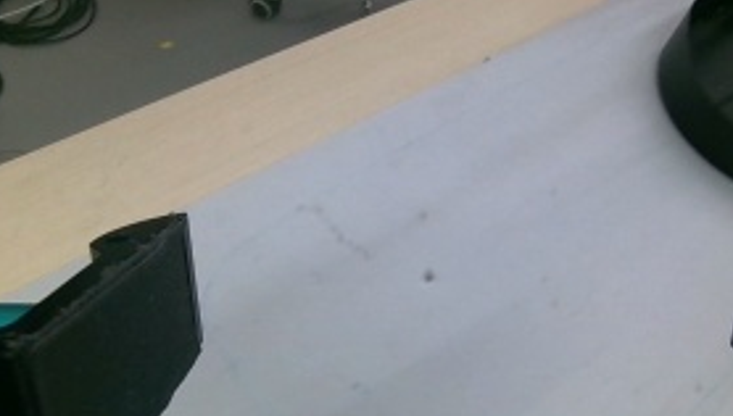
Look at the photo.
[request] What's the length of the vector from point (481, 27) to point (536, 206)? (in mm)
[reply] 158
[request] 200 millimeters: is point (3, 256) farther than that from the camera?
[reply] yes
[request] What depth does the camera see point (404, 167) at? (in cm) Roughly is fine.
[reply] 29
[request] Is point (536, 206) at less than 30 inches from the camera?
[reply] yes
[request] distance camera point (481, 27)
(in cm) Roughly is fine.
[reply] 38
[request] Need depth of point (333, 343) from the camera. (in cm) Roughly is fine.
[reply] 24
